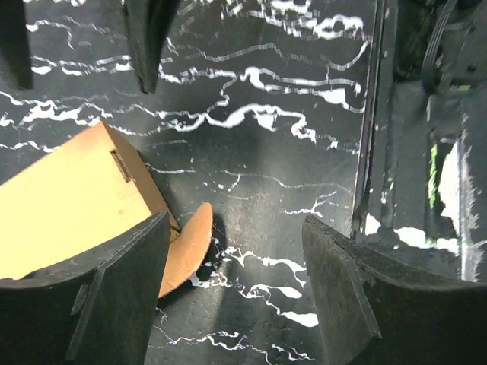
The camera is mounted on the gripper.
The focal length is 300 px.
Is the cardboard at (92,189) to your left, gripper-wise? Reply YES or NO.
=> YES
How far does the hand need to go straight ahead to be even with the cardboard at (92,189) in centimeters?
=> 4.5
